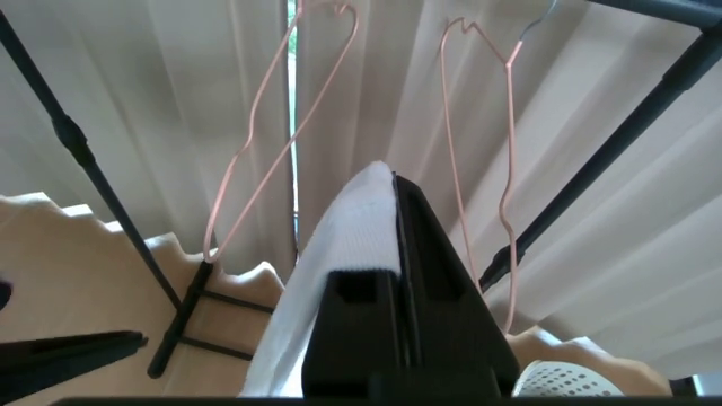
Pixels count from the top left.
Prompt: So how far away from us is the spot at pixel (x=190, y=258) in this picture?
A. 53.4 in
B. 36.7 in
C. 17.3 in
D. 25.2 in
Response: A

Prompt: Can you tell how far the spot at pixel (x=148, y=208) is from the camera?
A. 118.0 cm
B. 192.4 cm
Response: A

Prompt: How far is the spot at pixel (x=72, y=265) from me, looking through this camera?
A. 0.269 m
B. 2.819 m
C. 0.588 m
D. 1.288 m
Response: D

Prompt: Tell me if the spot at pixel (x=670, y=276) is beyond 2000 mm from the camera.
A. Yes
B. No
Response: B

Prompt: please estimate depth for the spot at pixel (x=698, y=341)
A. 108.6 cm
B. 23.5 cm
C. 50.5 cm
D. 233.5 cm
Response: A

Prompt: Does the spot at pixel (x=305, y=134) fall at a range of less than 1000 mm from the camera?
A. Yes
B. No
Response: A

